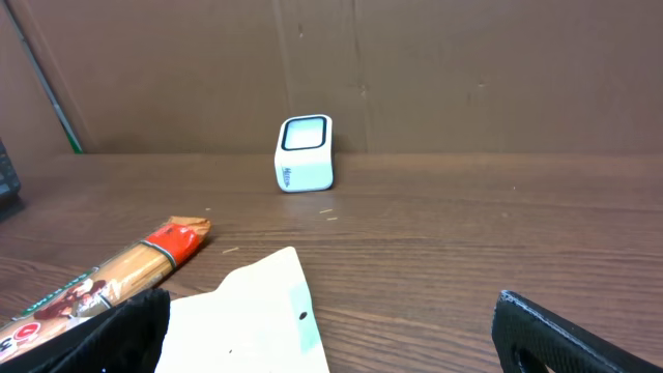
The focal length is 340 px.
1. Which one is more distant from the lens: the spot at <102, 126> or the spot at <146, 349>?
the spot at <102, 126>
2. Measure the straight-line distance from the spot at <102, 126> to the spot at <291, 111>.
~22.8 in
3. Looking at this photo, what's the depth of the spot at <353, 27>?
~21.9 in
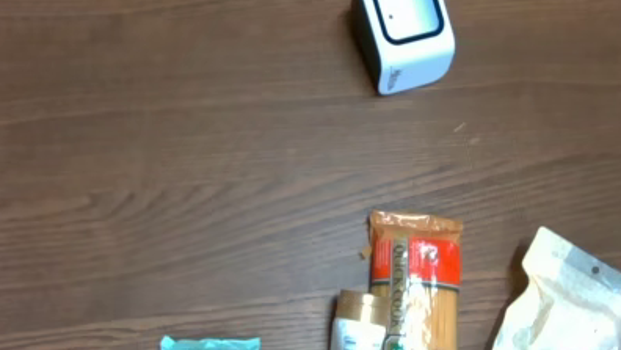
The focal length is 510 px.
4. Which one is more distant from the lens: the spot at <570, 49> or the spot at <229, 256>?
the spot at <570, 49>
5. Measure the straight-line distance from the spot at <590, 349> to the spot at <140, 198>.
~18.5 in
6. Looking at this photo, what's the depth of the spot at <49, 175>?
~20.6 in
